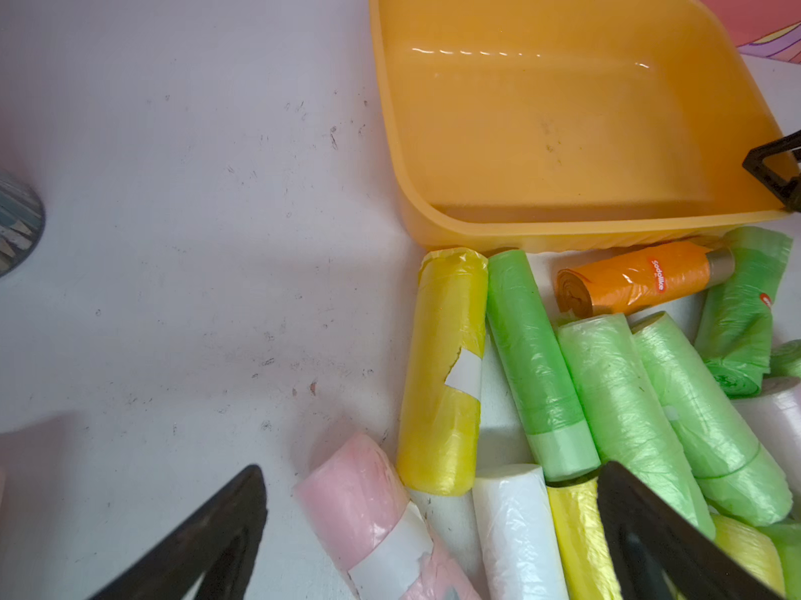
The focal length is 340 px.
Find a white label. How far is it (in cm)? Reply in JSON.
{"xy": [384, 573], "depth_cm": 16.6}
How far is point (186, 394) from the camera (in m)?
0.214
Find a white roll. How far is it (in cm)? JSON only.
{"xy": [511, 501], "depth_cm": 19.5}
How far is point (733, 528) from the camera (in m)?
0.217
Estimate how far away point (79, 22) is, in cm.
28.6
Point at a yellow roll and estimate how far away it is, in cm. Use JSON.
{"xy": [441, 396], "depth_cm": 20.0}
